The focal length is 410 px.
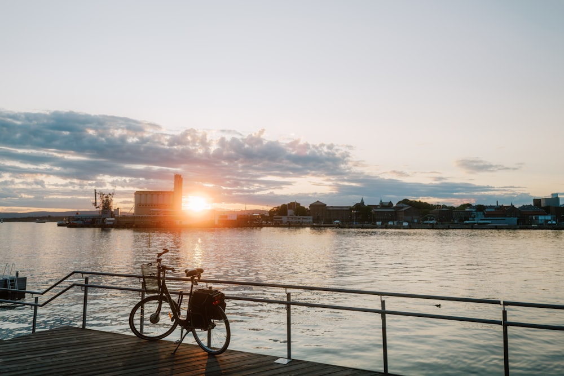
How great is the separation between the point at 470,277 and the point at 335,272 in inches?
516

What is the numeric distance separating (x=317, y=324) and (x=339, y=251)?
55.1 meters

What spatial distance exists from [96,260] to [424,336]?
53.2m

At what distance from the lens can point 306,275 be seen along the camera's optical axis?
4025 centimetres

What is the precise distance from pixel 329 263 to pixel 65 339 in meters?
46.0

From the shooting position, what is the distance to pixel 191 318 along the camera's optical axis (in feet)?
26.4

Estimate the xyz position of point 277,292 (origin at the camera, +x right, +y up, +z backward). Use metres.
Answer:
(-0.30, -7.36, -28.70)

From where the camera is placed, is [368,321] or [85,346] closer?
[85,346]

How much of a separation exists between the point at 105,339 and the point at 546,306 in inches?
334

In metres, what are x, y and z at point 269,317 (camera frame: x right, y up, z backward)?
(-0.64, -6.89, -21.72)

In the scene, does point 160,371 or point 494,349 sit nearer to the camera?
point 160,371

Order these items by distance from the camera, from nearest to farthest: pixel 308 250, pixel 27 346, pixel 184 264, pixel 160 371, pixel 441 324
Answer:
pixel 160 371 < pixel 27 346 < pixel 441 324 < pixel 184 264 < pixel 308 250

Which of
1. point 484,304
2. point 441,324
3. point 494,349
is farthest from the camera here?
point 484,304

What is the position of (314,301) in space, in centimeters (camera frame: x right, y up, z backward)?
(195, -685, -2459)

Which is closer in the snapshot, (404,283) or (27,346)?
(27,346)

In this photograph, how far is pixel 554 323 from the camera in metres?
20.5

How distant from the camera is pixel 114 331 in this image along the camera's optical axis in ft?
63.3

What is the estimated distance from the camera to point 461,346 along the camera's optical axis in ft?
55.3

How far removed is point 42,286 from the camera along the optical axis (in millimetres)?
35406

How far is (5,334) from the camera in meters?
19.6

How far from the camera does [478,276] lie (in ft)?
132

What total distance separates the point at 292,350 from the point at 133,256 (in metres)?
53.9

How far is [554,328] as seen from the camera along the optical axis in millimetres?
5746
